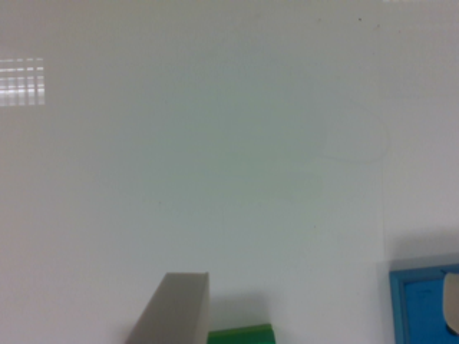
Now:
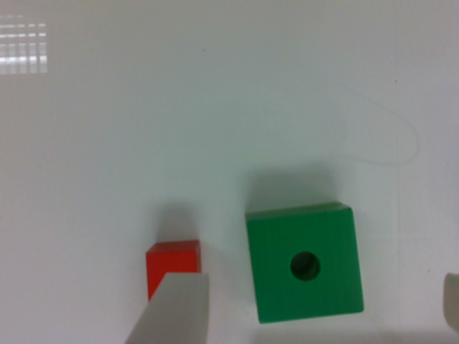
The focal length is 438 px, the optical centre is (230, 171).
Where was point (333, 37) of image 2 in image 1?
[263, 193]
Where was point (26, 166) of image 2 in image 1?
[16, 298]
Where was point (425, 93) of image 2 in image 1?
[338, 237]
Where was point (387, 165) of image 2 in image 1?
[310, 294]
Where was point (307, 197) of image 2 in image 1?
[245, 320]
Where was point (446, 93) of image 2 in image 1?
[356, 237]
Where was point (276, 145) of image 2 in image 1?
[219, 279]
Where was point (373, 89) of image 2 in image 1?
[297, 234]
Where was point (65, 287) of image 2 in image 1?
out of view
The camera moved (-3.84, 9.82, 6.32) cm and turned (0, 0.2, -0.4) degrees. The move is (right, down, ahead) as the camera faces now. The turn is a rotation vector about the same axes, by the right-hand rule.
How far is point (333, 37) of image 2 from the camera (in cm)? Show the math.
Match in image 1: (263, 193)
Lens distortion: small
With the camera's turn undone = (263, 193) rotated by (0, -0.2, 0.4) degrees = (261, 193)
Parallax in y = 193 - 37 = 156 px
Pixels from centre = 193 - 171 = 22 px
Depth = (focal length · move down - pixels from centre · move ahead) / parallax = (438 · 9.82 - 22 · 6.32) / 156 = (4301.16 - 139.04) / 156 = 4162.12 / 156 = 26.7 cm
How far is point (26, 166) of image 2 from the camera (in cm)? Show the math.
Match in image 1: (16, 298)
Lens distortion: small
With the camera's turn undone = (16, 298) rotated by (0, -0.2, 0.4) degrees = (13, 297)
Parallax in y = 297 - 166 = 131 px
Pixels from centre = 297 - 171 = 126 px
Depth = (focal length · move down - pixels from centre · move ahead) / parallax = (438 · 9.82 - 126 · 6.32) / 131 = (4301.16 - 796.32) / 131 = 3504.84 / 131 = 26.8 cm
